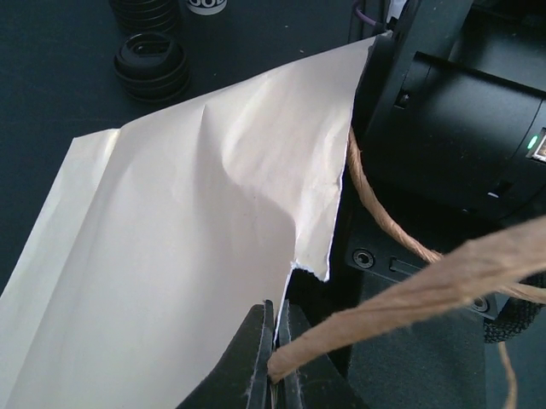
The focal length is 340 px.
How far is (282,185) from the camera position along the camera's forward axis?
0.115 metres

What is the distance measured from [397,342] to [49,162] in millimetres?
410

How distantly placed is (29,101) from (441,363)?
1.631 ft

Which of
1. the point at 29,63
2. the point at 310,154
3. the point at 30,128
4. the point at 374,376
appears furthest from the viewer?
the point at 29,63

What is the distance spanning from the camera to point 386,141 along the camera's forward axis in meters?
0.103

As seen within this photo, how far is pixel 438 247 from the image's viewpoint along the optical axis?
0.115m

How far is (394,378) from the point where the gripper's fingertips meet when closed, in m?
0.034

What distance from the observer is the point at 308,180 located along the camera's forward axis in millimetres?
108

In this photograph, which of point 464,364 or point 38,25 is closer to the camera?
point 464,364

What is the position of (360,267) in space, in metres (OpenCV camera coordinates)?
(0.028, 0.020, 0.107)

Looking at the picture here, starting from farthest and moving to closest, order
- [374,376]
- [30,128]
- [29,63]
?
[29,63], [30,128], [374,376]

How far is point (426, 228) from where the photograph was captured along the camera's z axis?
11.9cm

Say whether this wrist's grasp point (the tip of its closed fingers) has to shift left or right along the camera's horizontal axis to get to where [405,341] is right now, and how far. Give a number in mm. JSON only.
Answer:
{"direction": "right", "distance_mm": 37}

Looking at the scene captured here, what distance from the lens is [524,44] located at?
0.085 meters

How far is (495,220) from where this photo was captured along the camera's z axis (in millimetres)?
112

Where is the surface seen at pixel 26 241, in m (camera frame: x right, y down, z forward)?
(-0.250, 0.035, 0.334)

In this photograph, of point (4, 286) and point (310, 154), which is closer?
point (310, 154)

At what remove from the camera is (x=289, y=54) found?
465 mm

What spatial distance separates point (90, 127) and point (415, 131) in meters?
0.402

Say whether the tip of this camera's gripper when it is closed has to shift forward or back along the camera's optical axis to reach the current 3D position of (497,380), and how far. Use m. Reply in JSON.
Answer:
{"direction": "forward", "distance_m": 0.216}

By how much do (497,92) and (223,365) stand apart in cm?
9.5

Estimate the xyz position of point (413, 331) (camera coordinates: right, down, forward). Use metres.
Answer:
(0.040, 0.036, 0.096)

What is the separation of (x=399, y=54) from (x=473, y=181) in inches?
1.73

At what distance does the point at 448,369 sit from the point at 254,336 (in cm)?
5.9

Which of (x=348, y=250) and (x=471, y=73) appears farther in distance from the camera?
(x=348, y=250)

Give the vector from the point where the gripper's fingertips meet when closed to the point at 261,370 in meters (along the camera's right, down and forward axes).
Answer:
(-0.003, -0.002, -0.033)

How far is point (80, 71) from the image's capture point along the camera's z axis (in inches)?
16.89
